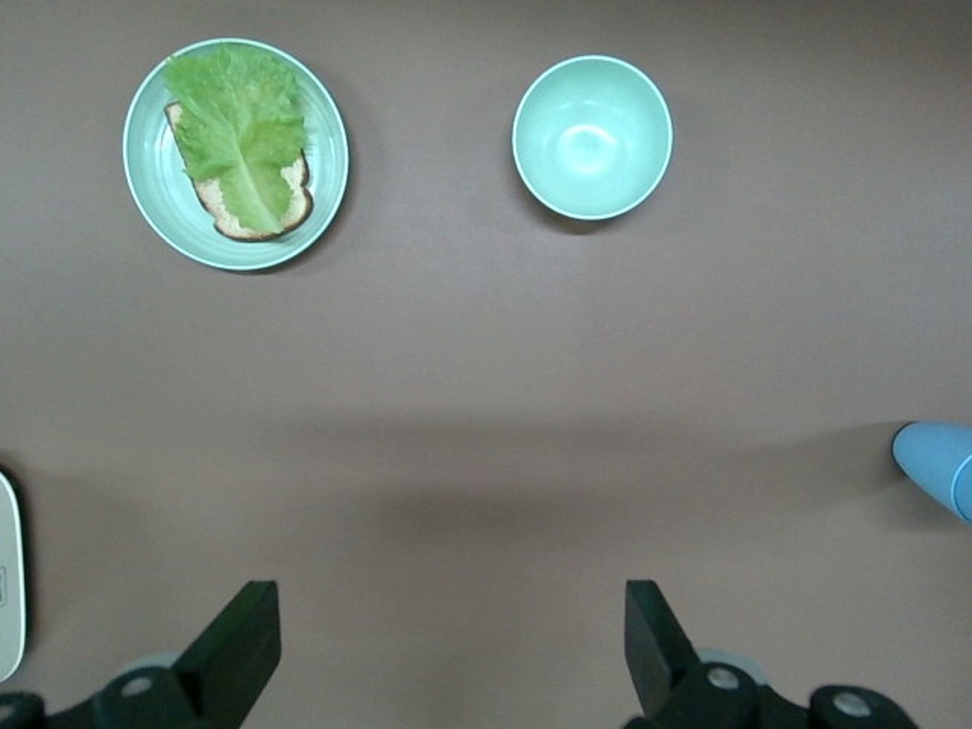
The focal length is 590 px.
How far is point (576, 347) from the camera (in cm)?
56.8
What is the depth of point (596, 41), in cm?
53.4
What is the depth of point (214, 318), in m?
0.562
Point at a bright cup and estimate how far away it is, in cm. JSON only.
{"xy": [933, 451], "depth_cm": 52.3}
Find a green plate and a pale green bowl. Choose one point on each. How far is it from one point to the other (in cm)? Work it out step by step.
Green plate: pixel (163, 193), depth ≈ 53.3 cm
Pale green bowl: pixel (593, 125), depth ≈ 52.8 cm
Gap in the image plane ≈ 39.6 cm
Depth gap = 53.3 - 52.8 = 0.5 cm
Distance = √(gap in the image plane² + depth gap²) = √(39.6² + 0.5²) = 39.6 cm
